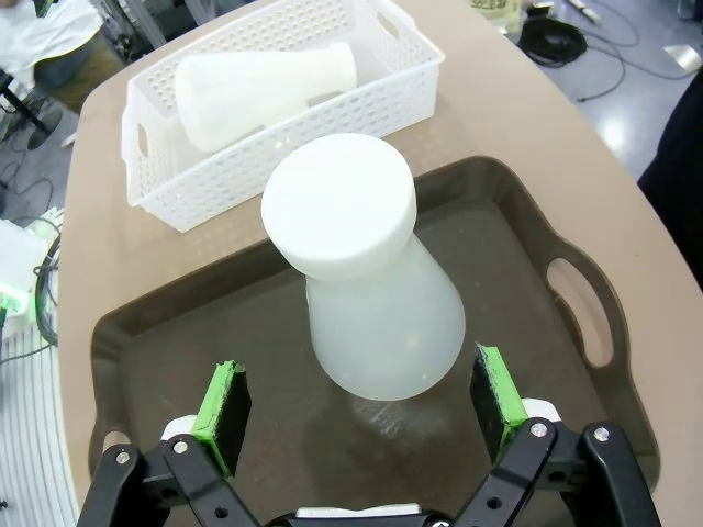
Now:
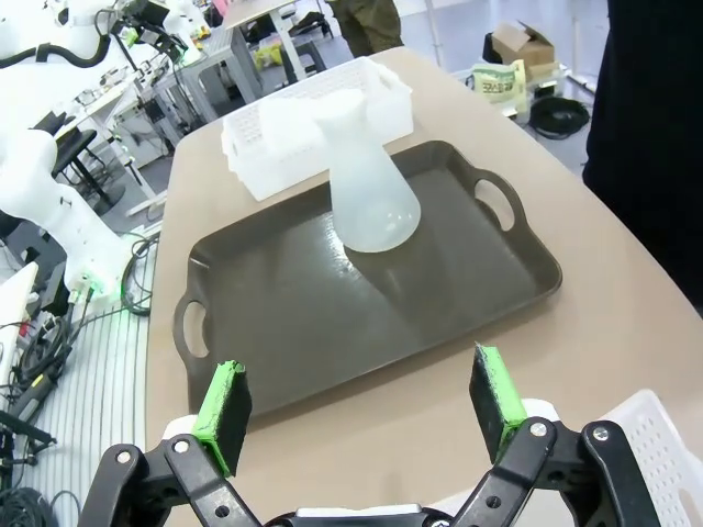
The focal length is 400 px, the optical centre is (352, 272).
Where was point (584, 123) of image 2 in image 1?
[582, 52]
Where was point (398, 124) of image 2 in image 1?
[413, 104]
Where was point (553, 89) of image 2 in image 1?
[547, 10]
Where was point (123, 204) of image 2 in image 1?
[59, 133]
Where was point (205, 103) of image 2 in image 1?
[143, 14]
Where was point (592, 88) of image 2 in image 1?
[592, 16]
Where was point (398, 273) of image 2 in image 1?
[423, 431]
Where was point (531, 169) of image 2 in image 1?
[623, 225]
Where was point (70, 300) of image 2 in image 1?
out of view
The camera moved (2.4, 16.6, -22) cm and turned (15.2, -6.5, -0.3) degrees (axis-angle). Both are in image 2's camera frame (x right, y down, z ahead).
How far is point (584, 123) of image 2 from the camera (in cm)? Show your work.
In image 1: (582, 52)
Lens distortion: too large to triangulate
Estimated depth ≈ 178.5 cm
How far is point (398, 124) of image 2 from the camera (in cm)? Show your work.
In image 1: (413, 104)
Lens distortion: too large to triangulate
Estimated depth ≈ 56.9 cm
